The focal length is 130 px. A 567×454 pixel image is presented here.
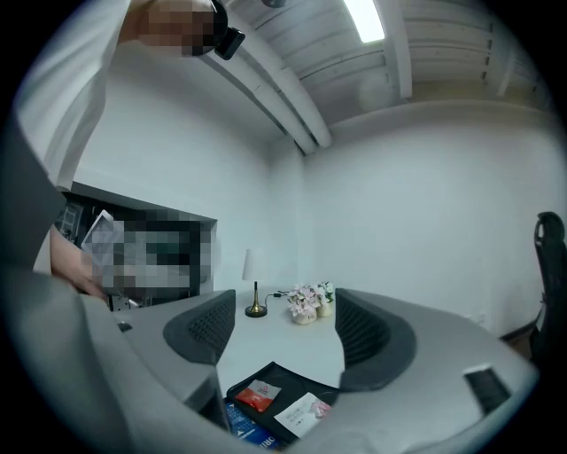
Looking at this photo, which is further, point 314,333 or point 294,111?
point 294,111

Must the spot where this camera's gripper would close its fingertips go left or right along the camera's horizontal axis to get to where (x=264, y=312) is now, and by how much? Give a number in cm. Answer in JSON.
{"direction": "left", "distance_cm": 11.0}

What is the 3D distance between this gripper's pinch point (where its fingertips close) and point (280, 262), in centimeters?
119.5

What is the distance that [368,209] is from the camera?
3.421 ft

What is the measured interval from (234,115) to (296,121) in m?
0.691

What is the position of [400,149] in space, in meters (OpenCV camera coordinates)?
(1.055, -0.692, 0.891)

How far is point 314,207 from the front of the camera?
1.372 meters

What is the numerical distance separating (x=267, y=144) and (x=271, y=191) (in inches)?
27.28

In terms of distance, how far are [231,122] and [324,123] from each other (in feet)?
3.146

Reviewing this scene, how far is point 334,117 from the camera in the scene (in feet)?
4.134

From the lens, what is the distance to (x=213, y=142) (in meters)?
0.957

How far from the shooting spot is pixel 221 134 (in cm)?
103.0

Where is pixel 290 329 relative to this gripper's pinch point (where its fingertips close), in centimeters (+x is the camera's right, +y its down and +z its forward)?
(2.7, 41.8, 40.3)

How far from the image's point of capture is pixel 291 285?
115.1 cm

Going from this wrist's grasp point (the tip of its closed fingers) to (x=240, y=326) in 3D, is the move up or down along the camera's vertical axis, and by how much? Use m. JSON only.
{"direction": "down", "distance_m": 0.418}

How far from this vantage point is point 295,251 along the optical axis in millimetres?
1184

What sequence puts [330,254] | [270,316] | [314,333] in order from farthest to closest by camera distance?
[330,254] → [270,316] → [314,333]

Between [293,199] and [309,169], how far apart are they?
0.492 m

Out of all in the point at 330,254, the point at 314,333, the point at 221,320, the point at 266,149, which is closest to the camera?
the point at 221,320

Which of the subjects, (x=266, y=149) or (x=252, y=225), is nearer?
(x=252, y=225)

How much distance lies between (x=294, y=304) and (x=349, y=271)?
0.707 metres

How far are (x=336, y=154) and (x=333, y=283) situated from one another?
4.310ft

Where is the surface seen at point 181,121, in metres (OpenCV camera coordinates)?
(-0.809, -0.798, 0.712)

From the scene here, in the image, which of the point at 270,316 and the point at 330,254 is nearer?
the point at 270,316

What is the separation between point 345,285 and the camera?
104.5 centimetres

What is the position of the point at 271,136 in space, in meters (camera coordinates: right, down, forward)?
(-0.178, -1.119, 1.490)

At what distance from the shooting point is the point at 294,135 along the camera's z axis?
1261 millimetres
